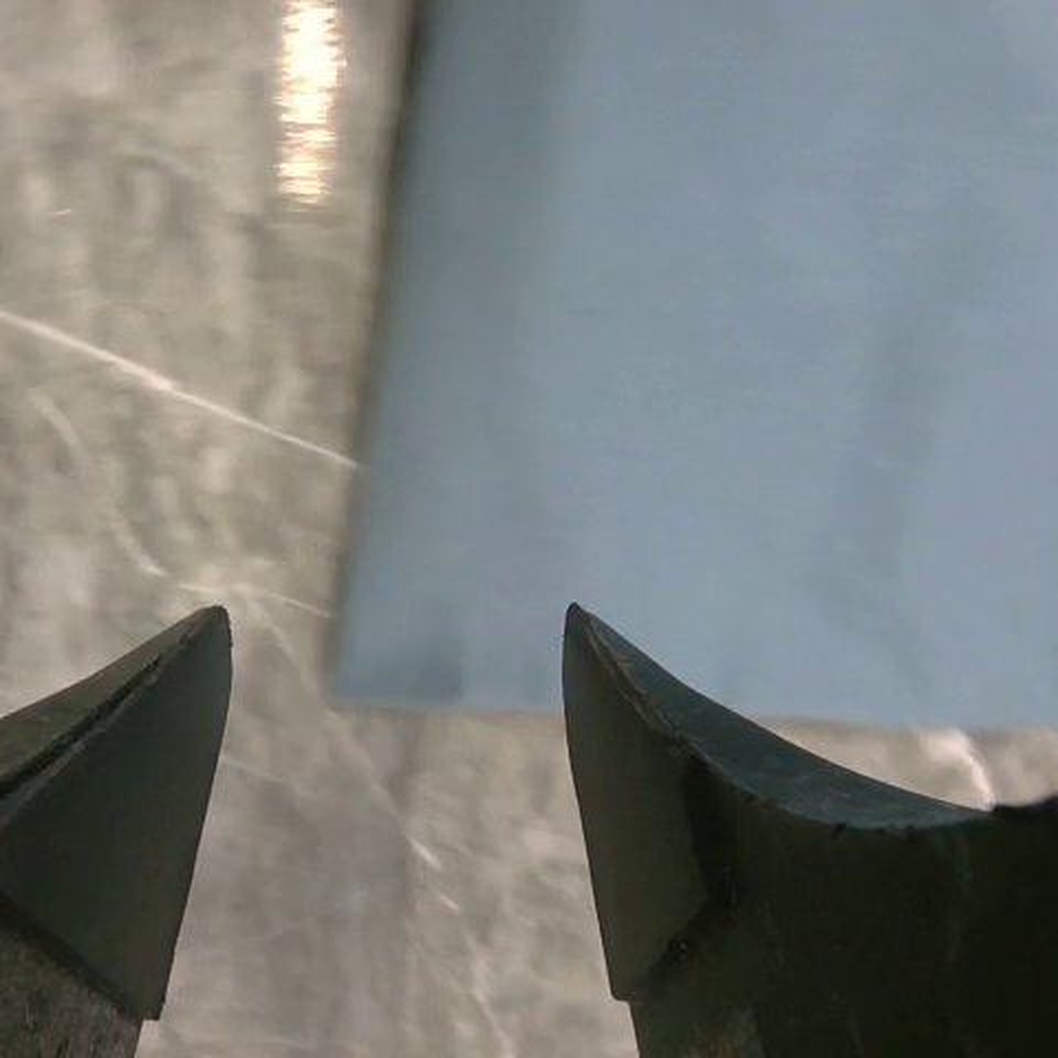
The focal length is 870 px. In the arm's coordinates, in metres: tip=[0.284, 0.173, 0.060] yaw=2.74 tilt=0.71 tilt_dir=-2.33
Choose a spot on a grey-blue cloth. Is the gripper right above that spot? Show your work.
Grey-blue cloth: pixel (746, 329)
Spot straight below the gripper: (333, 555)
Error right in the image ~ 0.105 m
Error up in the image ~ 0.051 m
Image right, in the arm's axes = (cos(yaw), sin(yaw)) = (cos(2.74), sin(2.74)) = (-0.920, 0.391)
Image up, in the arm's axes = (-sin(yaw), cos(yaw)) = (-0.391, -0.920)
Move = error right * image right + error up * image up = 0.105 * (-0.920, 0.391) + 0.051 * (-0.391, -0.920) = (-0.117, -0.006) m
New position = tip + move = (0.284, 0.173) + (-0.117, -0.006) = (0.167, 0.167) m
Distance to move = sqrt((-0.117)**2 + (-0.006)**2) = 0.117 m
Lined up (within 0.02 m)? 0.117 >= 0.02, so no
